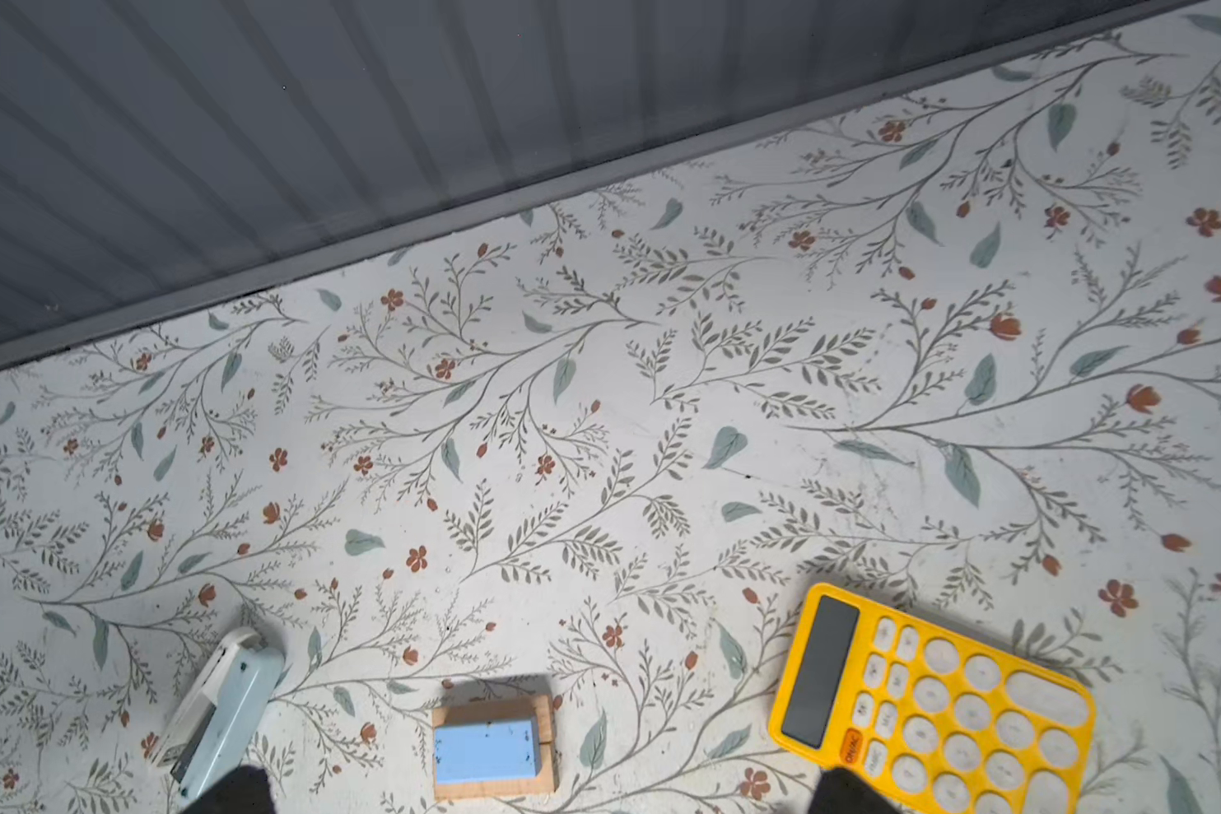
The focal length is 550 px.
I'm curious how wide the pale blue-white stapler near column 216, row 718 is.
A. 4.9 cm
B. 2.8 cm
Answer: A
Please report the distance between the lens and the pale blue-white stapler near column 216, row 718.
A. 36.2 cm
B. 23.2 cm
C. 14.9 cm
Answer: A
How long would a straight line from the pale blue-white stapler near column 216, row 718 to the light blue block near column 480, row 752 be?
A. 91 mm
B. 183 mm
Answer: B
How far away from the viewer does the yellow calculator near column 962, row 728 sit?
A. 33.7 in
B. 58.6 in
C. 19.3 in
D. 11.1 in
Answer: D
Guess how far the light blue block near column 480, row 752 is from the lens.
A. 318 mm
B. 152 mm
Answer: A
